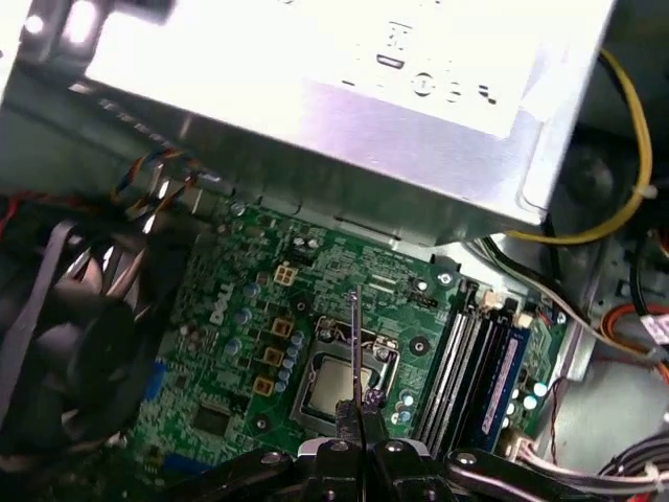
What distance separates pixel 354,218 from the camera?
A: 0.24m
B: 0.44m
A
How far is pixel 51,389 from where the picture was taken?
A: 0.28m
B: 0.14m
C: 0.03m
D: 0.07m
B
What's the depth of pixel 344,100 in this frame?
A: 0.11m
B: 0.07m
A
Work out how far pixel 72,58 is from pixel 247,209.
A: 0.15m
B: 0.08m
A
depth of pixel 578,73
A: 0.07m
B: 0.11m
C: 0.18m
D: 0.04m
B
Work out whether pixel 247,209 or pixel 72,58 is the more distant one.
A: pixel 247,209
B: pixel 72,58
A
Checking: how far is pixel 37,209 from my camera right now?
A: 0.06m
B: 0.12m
B
